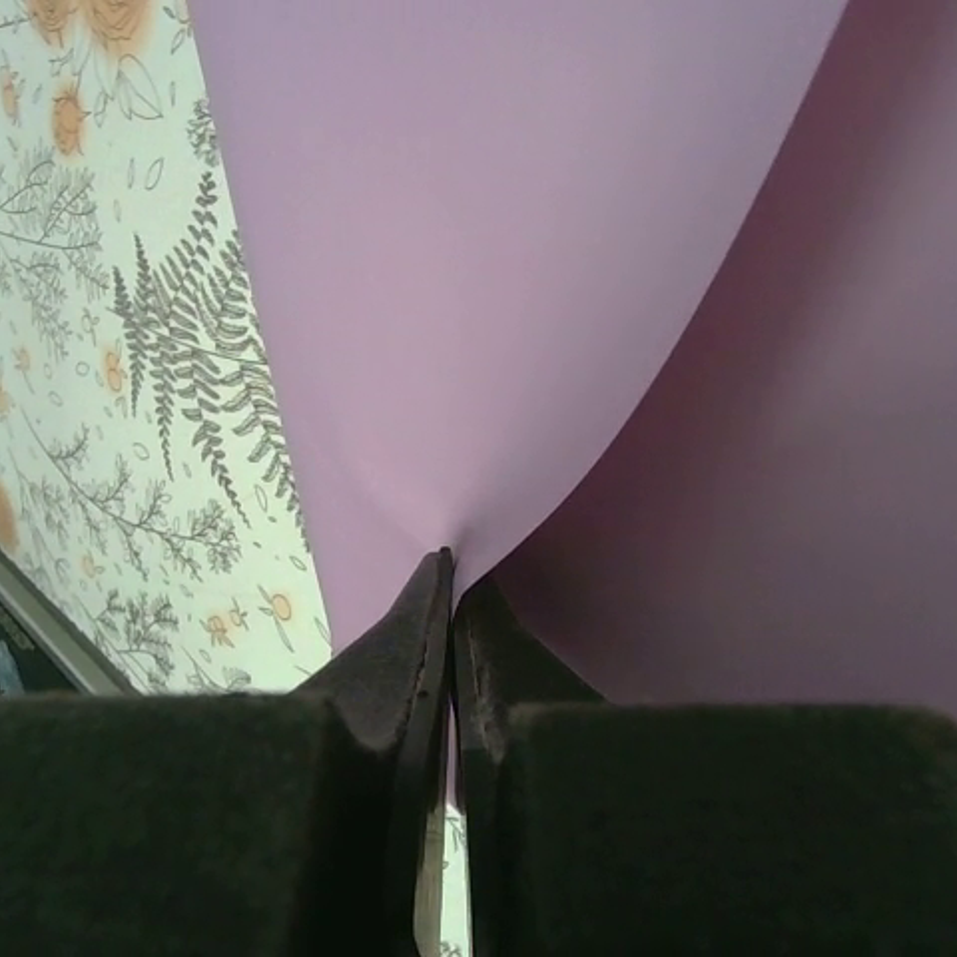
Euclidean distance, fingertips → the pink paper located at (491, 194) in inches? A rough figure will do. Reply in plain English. Straight-line range from the fingertips to the pink paper located at (491, 194): 3 in.
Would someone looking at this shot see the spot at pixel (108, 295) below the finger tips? No.
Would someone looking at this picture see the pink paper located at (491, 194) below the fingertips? No.
